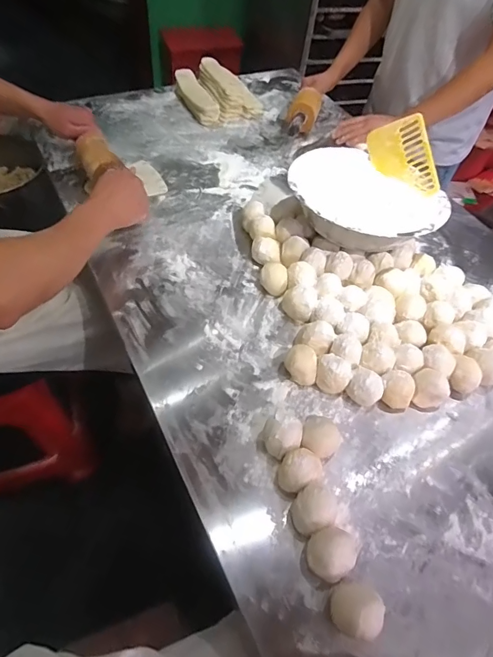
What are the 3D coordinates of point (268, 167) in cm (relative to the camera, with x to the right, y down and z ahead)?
(5.2, -37.5, 96.9)

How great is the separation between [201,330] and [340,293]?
24.0cm

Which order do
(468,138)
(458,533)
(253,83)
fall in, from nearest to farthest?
(458,533) < (468,138) < (253,83)

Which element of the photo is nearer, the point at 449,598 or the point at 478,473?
the point at 449,598

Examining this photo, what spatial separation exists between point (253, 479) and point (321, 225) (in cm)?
44.8

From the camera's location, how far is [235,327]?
689 millimetres

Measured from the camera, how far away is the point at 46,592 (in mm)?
1153

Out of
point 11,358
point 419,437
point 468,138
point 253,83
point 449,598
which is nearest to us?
point 449,598

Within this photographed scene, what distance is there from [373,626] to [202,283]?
0.538 metres

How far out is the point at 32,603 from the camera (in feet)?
3.729

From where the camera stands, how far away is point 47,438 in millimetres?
1112

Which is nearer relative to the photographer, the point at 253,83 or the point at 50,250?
the point at 50,250

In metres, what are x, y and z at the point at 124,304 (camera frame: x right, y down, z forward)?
(-0.202, -0.041, 0.693)

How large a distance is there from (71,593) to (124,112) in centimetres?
129.8

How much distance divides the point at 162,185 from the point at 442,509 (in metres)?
0.776

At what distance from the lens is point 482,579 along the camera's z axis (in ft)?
1.648

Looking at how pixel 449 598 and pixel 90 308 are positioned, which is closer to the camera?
pixel 449 598

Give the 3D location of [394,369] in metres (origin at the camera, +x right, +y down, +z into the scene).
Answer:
(0.223, 0.061, 0.628)

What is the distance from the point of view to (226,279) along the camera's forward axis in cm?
75.1

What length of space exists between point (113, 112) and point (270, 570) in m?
1.061

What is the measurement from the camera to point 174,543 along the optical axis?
3.825ft

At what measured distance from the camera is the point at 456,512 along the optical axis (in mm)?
549

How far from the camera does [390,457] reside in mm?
584
